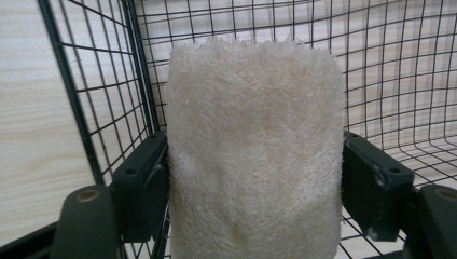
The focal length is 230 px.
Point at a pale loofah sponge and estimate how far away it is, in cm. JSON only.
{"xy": [255, 97], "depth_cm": 6.6}
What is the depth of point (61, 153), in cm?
14.9
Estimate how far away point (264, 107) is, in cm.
6.6
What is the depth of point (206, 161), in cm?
7.1
